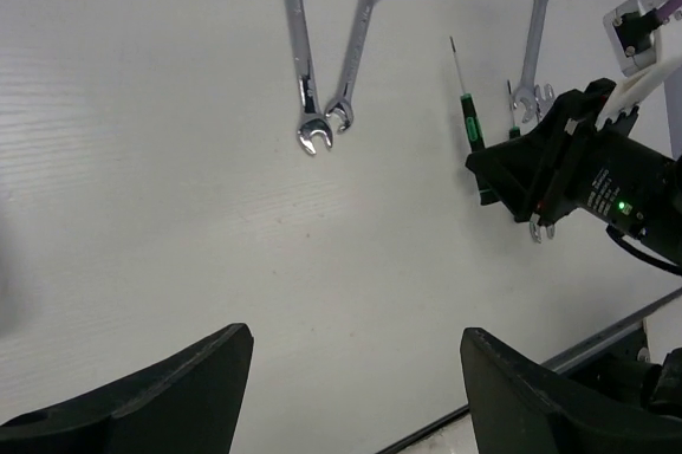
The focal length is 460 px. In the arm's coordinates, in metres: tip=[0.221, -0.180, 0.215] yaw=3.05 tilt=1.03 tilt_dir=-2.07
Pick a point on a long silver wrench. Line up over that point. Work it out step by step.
Long silver wrench: at (524, 97)
Spot straight below the gripper: (204, 312)
Gap right in the picture ≈ 0.312 m
Gap up in the picture ≈ 0.216 m
Picture right, in the arm's axes = (cos(yaw), sin(yaw)) = (cos(3.05), sin(3.05)) = (-0.996, 0.091)
Picture up, in the arm's axes = (-sin(yaw), cos(yaw)) = (-0.091, -0.996)
Move = gap right * picture right + gap up * picture up = 0.312 * (-0.996, 0.091) + 0.216 * (-0.091, -0.996) = (-0.330, -0.187) m
Target = tip + move = (0.221, -0.180) + (-0.330, -0.187) = (-0.109, -0.367) m
Length of the move = sqrt((-0.330)^2 + (-0.187)^2) = 0.379 m
Lined up before the move (within 0.02 m)? 0.379 >= 0.02, so no
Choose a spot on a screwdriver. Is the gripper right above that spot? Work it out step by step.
Screwdriver: at (476, 142)
Spot straight below the gripper: (204, 312)
Gap right in the picture ≈ 0.218 m
Gap up in the picture ≈ 0.146 m
Picture right, in the arm's axes = (cos(yaw), sin(yaw)) = (cos(3.05), sin(3.05)) = (-0.996, 0.091)
Picture up, in the arm's axes = (-sin(yaw), cos(yaw)) = (-0.091, -0.996)
Move = gap right * picture right + gap up * picture up = 0.218 * (-0.996, 0.091) + 0.146 * (-0.091, -0.996) = (-0.230, -0.126) m
Target = tip + move = (0.221, -0.180) + (-0.230, -0.126) = (-0.009, -0.306) m
Length of the move = sqrt((-0.230)^2 + (-0.126)^2) = 0.262 m
Lined up (within 0.02 m)? 0.262 >= 0.02, so no
